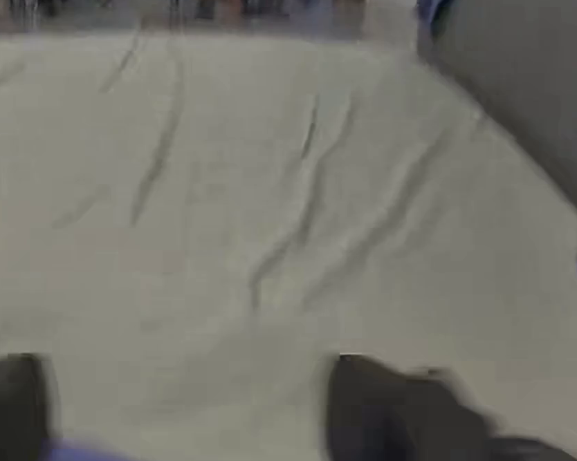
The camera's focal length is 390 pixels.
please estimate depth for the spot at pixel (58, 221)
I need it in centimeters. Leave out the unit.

41.7

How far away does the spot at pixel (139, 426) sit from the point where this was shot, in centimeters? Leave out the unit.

26.5

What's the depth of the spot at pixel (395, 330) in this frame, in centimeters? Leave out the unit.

37.8

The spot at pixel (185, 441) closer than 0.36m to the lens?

Yes

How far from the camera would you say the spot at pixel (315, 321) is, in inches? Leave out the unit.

14.7

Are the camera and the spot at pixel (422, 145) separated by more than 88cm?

No

